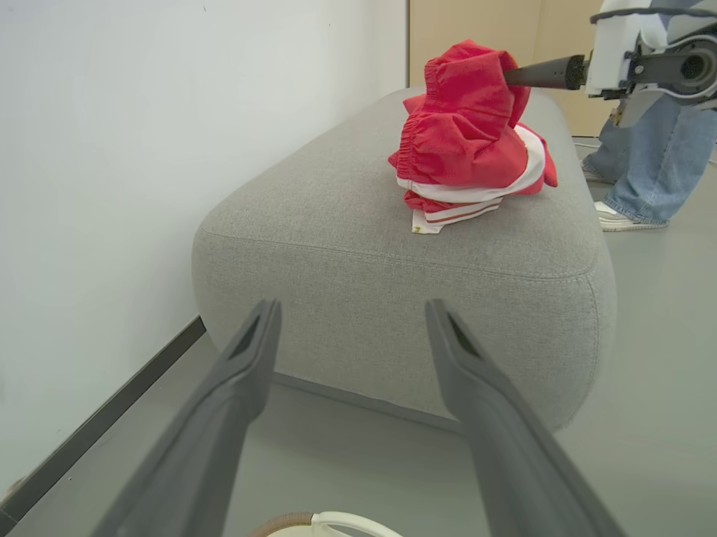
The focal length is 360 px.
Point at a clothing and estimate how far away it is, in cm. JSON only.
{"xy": [471, 159], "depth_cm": 34.6}
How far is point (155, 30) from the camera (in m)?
0.626
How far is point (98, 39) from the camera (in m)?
0.544
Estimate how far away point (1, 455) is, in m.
0.522
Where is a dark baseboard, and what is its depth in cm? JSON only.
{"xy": [36, 483], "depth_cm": 56.8}
